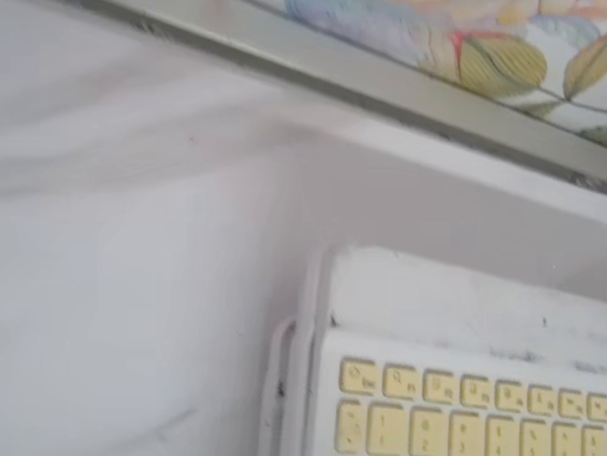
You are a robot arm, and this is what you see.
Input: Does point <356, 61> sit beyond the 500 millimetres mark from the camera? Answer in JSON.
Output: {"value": false}
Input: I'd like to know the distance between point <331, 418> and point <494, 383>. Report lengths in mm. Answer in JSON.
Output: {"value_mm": 71}
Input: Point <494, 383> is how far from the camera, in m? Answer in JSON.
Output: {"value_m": 0.225}
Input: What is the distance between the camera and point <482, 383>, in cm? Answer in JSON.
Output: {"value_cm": 22.0}
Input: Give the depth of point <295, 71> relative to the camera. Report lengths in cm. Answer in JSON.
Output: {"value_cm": 28.3}
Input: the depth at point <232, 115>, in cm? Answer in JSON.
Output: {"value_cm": 24.4}
